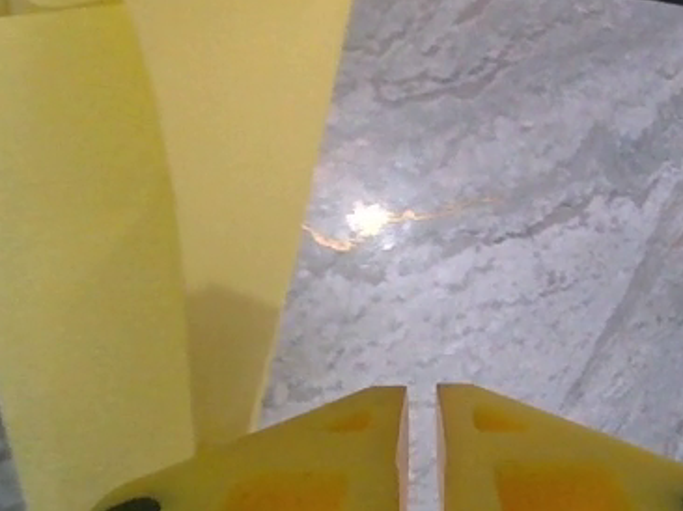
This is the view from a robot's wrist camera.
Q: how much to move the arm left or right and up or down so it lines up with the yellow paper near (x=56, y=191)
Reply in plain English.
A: About 40 mm to the left and 33 mm up.
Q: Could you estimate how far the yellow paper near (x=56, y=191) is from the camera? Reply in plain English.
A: About 80 mm.
